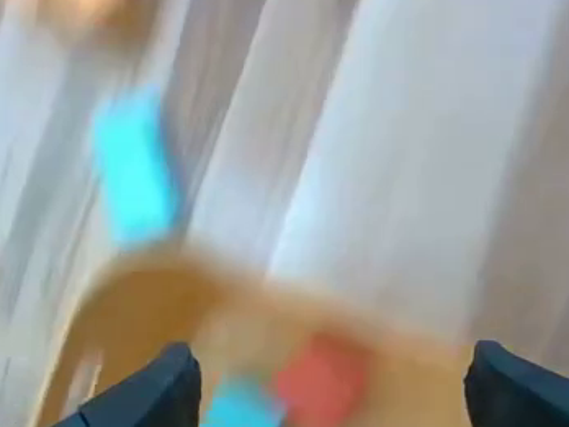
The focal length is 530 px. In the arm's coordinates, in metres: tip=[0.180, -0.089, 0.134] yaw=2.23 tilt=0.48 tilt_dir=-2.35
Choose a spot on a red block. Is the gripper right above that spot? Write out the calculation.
Red block: at (319, 385)
Where the gripper would land: (327, 356)
Offset right in the picture ≈ -0.004 m
Offset up in the picture ≈ -0.011 m
Picture right, in the arm's axes = (cos(yaw), sin(yaw)) = (cos(2.23), sin(2.23)) = (-0.612, 0.790)
Picture up, in the arm's axes = (-sin(yaw), cos(yaw)) = (-0.790, -0.612)
Move = offset right × picture right + offset up × picture up = -0.004 × (-0.612, 0.790) + (-0.011) × (-0.790, -0.612) = (0.011, 0.004) m
New position = tip + move = (0.180, -0.089) + (0.011, 0.004) = (0.191, -0.085) m
Length of the move = √(0.011² + 0.004²) = 0.012 m
Lined up (within 0.02 m)? 0.012 < 0.02, so yes
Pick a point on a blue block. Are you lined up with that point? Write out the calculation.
Blue block: at (247, 413)
Where the gripper would land: (327, 356)
Offset right in the picture ≈ -0.035 m
Offset up in the picture ≈ -0.024 m
Picture right, in the arm's axes = (cos(yaw), sin(yaw)) = (cos(2.23), sin(2.23)) = (-0.612, 0.790)
Picture up, in the arm's axes = (-sin(yaw), cos(yaw)) = (-0.790, -0.612)
Move = offset right × picture right + offset up × picture up = -0.035 × (-0.612, 0.790) + (-0.024) × (-0.790, -0.612) = (0.040, -0.013) m
New position = tip + move = (0.180, -0.089) + (0.040, -0.013) = (0.220, -0.102) m
Length of the move = √(0.040² + (-0.013)²) = 0.042 m
Lined up (within 0.02 m)? 0.042 ≥ 0.02, so no
